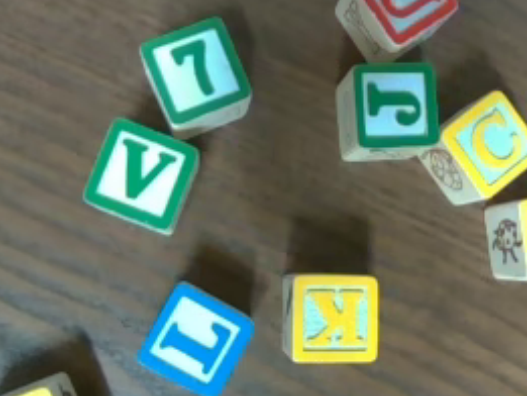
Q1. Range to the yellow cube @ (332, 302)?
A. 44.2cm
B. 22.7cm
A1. B

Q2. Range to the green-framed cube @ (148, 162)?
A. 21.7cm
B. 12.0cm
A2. A

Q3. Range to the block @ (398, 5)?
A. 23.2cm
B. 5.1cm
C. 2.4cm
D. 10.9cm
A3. A

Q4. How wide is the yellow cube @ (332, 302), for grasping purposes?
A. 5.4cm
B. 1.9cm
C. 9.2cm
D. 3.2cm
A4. D

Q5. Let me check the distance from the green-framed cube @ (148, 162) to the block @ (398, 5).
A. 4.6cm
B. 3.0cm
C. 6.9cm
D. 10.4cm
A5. D

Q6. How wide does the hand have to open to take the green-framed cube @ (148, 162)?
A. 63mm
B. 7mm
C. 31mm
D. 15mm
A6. C

